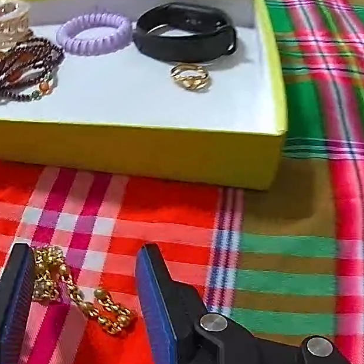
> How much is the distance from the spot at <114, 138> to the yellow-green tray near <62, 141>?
24 millimeters.
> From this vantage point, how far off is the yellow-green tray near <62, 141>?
144 millimeters.
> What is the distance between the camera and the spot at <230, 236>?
145 millimeters.
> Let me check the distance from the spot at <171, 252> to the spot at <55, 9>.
211 millimeters.
